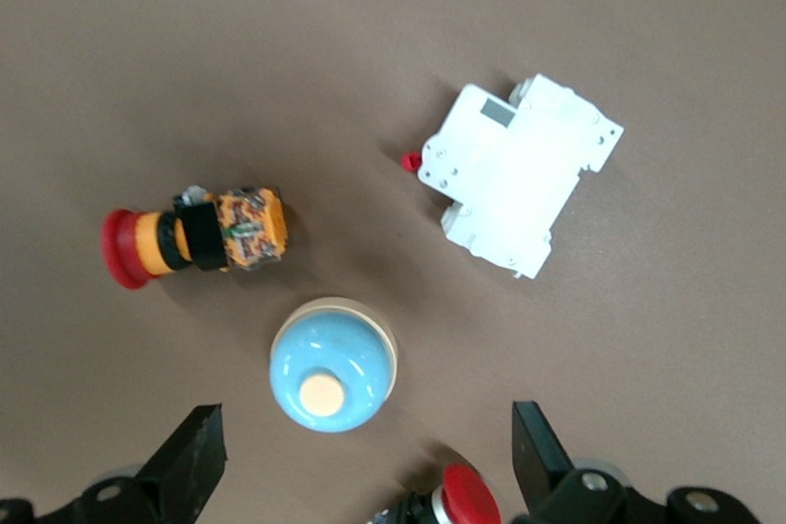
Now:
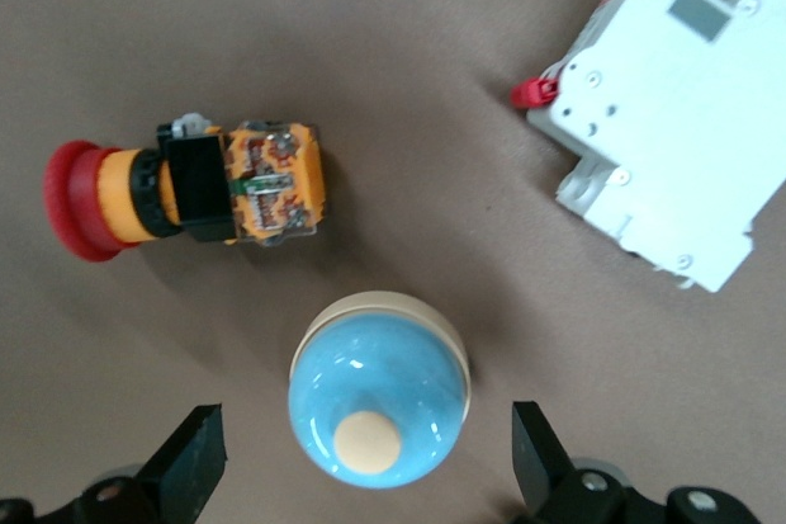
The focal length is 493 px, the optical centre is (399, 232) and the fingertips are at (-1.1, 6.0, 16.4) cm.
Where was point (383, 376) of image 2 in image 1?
[332, 351]
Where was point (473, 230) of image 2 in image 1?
[390, 250]
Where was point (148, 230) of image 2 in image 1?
[169, 265]
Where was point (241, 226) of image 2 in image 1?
[231, 258]
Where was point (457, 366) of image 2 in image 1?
[383, 342]
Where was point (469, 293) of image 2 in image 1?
[390, 292]
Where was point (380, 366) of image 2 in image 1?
[330, 344]
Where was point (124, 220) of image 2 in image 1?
[153, 259]
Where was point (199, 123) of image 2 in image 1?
[199, 192]
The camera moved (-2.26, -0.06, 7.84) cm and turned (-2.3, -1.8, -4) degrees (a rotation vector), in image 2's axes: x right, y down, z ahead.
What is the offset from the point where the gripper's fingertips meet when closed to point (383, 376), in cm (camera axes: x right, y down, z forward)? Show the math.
Match in image 1: (332, 351)
Lens distortion: small
Corrected for the turn = (332, 351) rotated by (2.3, 1.8, 4) degrees = (341, 325)
Disparity in y = 325 - 376 = -51 px
Pixels from centre = 325 - 232 = 93 px
Depth = (focal length * move down - pixels from centre * move ahead) / disparity = (493 * (-0.06) - 93 * 7.84) / (-51) = (-29.58 - 729.12) / (-51) = -758.7 / (-51) = 14.9 cm
Right of the camera = (x - centre x) * depth / focal length = (383 - 399) * 14.9 / 493 = -0.5 cm
Down from the camera = (y - centre y) * depth / focal length = (376 - 232) * 14.9 / 493 = 4.4 cm
Offset = (right, down, depth) - fingertips = (-0.5, 4.4, 14.9) - (-1.1, 6.0, 16.4) = (0.6, -1.6, -1.5) cm
Would the fingertips close on that exact spot? maybe
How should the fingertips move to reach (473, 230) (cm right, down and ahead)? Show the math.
Match in image 1: (390, 250)
Lens distortion: small
Corrected for the turn = (390, 250) rotated by (2.3, 1.8, 4) degrees = (405, 230)
Disparity in x = 405 - 473 = -68 px
Pixels from centre = 405 - 399 = 6 px
Depth = (focal length * move right - pixels from centre * move ahead) / disparity = (493 * (-2.26) - 6 * 7.84) / (-68) = (-1114.18 - 47.04) / (-68) = -1161.22 / (-68) = 17.1 cm
Right of the camera = (x - centre x) * depth / focal length = (473 - 399) * 17.1 / 493 = 2.6 cm
Down from the camera = (y - centre y) * depth / focal length = (230 - 232) * 17.1 / 493 = -0.1 cm
Offset = (right, down, depth) - fingertips = (2.6, -0.1, 17.1) - (-1.1, 6.0, 16.4) = (3.7, -6.1, 0.7) cm
Would the fingertips close on that exact spot? no
